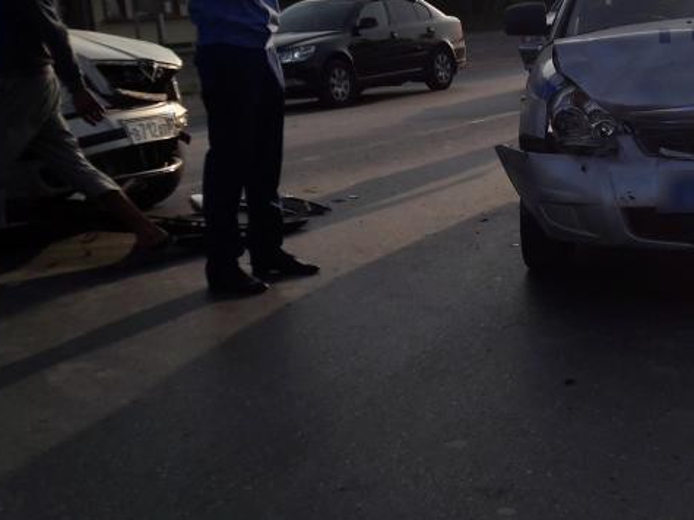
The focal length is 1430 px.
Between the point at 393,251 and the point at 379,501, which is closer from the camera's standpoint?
the point at 379,501

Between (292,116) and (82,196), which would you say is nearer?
(82,196)

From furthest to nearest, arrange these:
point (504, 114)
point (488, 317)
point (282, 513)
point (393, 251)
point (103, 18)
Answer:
point (103, 18), point (504, 114), point (393, 251), point (488, 317), point (282, 513)

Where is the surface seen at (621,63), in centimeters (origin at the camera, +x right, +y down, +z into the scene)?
(114, -82, 585)

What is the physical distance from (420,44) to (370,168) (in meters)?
9.64

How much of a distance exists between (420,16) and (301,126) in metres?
5.66

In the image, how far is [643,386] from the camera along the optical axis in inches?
191

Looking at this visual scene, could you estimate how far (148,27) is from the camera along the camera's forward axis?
52.6 metres

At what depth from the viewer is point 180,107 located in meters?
8.96

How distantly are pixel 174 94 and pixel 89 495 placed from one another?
513 centimetres

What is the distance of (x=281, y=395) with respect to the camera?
505 centimetres

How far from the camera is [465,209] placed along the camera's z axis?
348 inches

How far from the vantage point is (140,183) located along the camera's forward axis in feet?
29.4

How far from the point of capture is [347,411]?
4.80 meters

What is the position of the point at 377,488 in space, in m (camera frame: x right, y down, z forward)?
(0.09, 0.64, 4.04)

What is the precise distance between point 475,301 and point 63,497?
8.42ft

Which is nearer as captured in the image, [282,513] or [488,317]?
[282,513]

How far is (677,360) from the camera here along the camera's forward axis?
17.0ft

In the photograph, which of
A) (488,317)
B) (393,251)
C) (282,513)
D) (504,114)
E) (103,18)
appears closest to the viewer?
(282,513)

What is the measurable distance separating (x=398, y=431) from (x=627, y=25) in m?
3.04

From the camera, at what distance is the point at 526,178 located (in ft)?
19.6

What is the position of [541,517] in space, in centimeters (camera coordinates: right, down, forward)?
(51, 67, 370)

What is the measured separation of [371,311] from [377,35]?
13875mm
